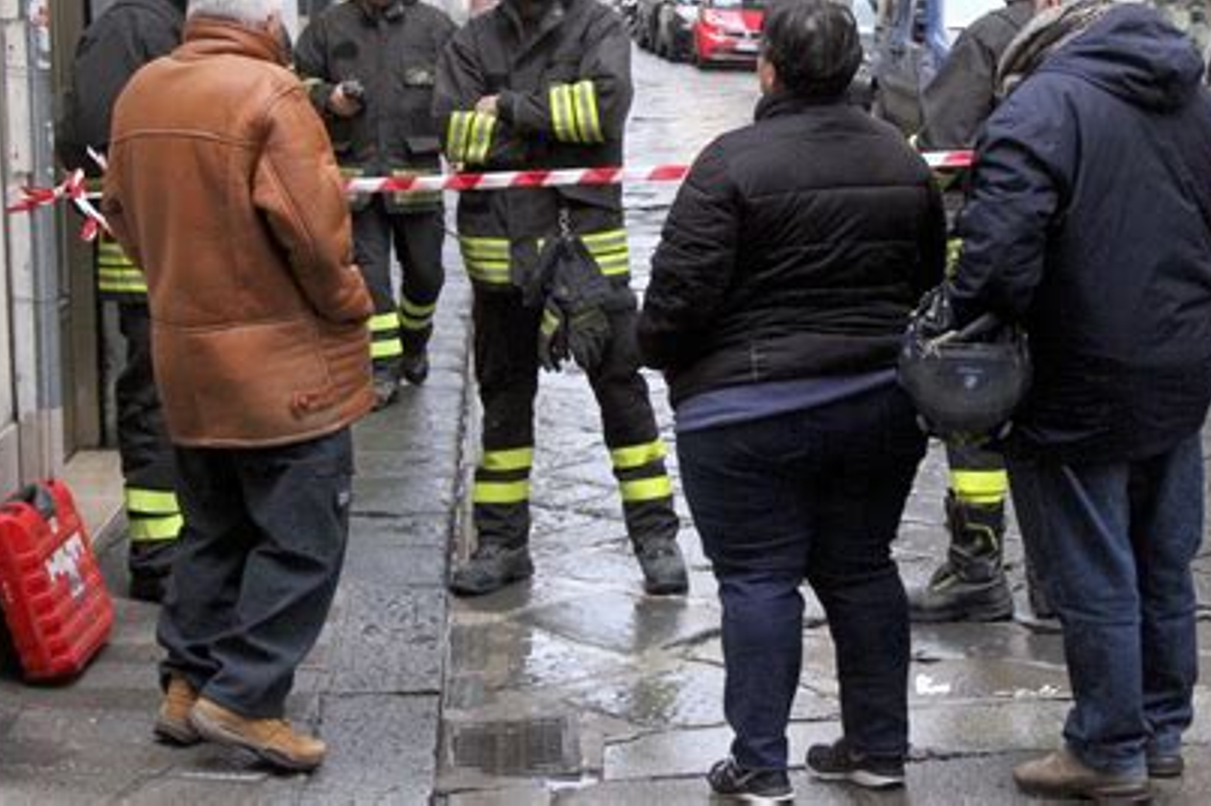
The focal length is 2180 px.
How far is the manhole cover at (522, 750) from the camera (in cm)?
487.5
